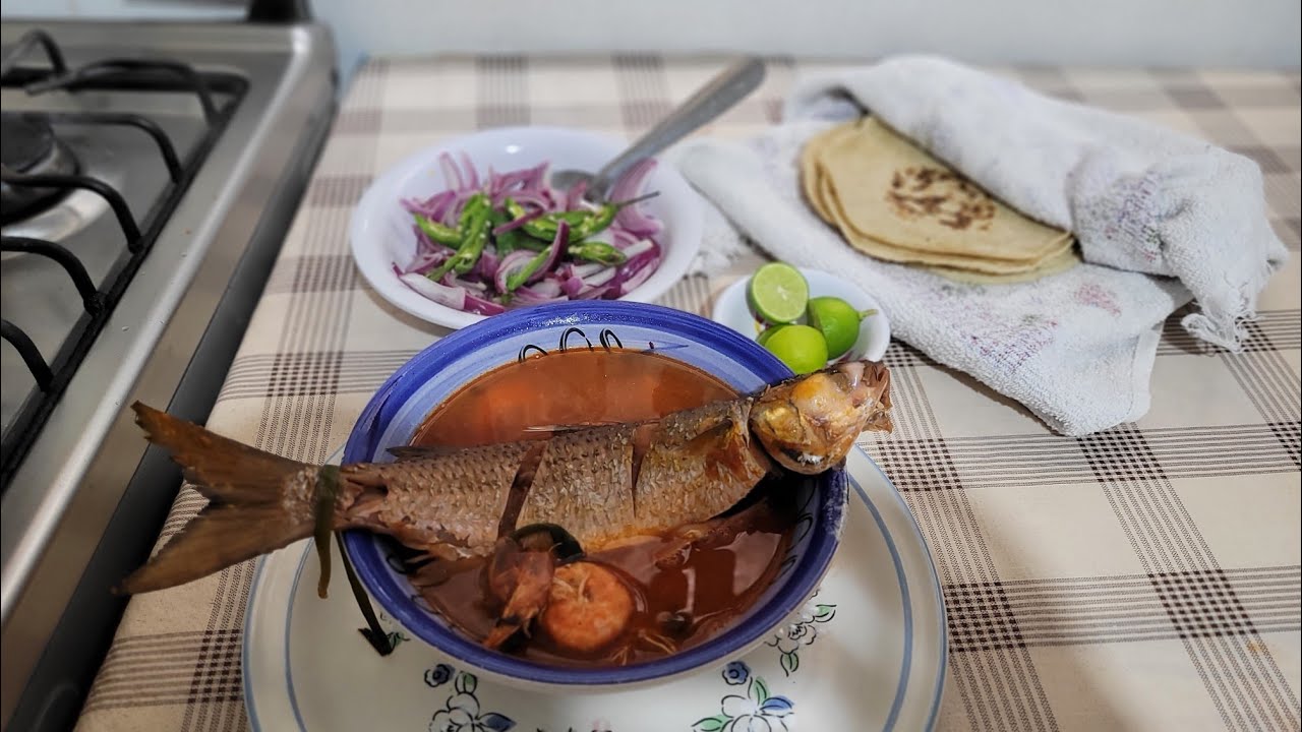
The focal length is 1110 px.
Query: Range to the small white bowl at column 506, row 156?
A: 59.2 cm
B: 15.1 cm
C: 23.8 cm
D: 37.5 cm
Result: A: 59.2 cm
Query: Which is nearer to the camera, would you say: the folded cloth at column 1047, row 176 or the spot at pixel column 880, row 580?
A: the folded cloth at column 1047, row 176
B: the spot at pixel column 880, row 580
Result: B: the spot at pixel column 880, row 580
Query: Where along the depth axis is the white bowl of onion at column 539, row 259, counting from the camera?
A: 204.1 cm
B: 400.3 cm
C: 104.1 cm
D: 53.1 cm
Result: D: 53.1 cm
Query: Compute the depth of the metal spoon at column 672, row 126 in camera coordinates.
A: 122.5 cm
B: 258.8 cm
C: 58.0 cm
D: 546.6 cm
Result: C: 58.0 cm
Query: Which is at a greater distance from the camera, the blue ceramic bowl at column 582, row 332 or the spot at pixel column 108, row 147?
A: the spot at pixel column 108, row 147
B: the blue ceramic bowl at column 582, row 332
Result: A: the spot at pixel column 108, row 147
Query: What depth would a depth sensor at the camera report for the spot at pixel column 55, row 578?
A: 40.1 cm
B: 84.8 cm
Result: A: 40.1 cm
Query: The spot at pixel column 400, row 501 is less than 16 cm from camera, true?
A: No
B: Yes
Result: A: No
